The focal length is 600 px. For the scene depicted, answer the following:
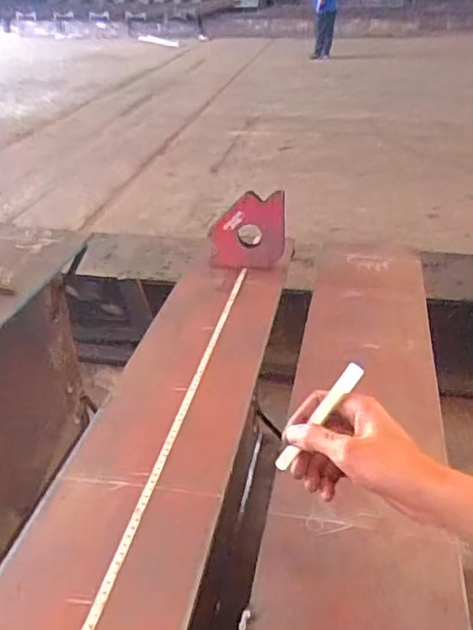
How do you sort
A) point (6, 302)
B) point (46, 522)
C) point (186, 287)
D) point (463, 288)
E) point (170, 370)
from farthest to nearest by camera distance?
point (463, 288) > point (186, 287) > point (6, 302) > point (170, 370) > point (46, 522)

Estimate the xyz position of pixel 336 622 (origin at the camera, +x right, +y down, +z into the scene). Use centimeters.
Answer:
(8.2, 25.2, 48.9)

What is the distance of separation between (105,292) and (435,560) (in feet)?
6.207

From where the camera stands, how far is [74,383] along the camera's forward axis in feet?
4.331

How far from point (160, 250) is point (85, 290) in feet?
1.040

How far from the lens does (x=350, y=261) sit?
1.085m

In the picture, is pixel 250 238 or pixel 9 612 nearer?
pixel 9 612

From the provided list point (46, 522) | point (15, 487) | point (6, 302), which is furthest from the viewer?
point (15, 487)

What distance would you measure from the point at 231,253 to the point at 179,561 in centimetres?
60.3

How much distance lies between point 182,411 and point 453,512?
38.0cm

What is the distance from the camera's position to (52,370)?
1.259 metres

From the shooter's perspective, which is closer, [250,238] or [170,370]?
[170,370]

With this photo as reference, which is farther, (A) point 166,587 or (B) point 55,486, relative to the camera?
(B) point 55,486

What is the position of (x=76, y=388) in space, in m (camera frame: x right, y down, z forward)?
(-0.354, 0.163, 1.327)

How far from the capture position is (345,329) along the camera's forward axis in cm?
92.4

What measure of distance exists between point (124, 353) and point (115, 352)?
57 millimetres

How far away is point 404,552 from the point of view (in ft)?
1.805

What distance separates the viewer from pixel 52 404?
4.199 feet

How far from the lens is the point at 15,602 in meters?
0.514

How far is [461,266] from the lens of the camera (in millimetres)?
2045

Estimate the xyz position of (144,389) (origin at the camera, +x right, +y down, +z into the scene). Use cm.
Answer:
(-11.8, 9.5, 76.4)

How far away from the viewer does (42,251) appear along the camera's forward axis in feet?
3.417
